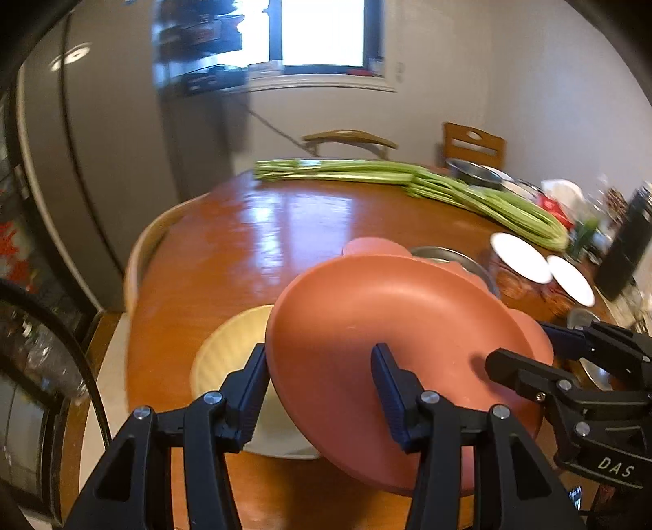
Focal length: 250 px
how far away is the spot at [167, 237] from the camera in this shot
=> About 38.0 centimeters.
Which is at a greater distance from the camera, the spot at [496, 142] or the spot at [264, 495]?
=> My answer is the spot at [496, 142].
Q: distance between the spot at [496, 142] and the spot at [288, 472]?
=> Roughly 157.7 centimeters.
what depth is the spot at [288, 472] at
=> The spot at [288, 472] sits about 15.4 centimeters away.
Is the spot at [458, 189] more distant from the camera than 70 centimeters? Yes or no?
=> No
